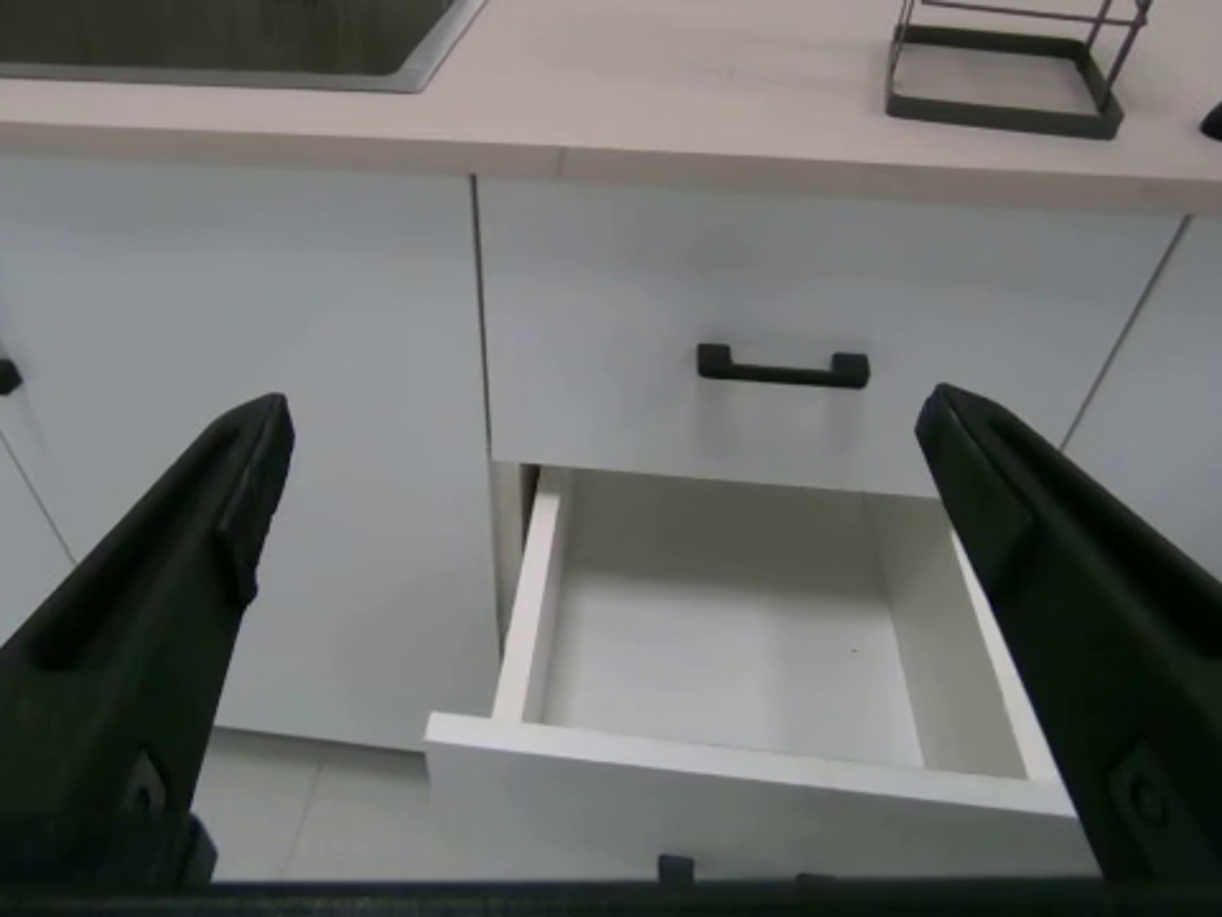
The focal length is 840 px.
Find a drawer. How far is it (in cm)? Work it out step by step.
Pixel: (981, 296)
Edges: (485, 325), (1102, 359)
Apparent size = √((1102 − 485)² + (359 − 325)²) = 618 px
True size ≈ 37.1 cm
Distance = focal length × true size / apparent size = 840 × 37.1 / 618 = 50.4 cm
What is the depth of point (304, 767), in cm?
96.1
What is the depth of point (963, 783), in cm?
43.0
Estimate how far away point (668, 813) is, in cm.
45.9
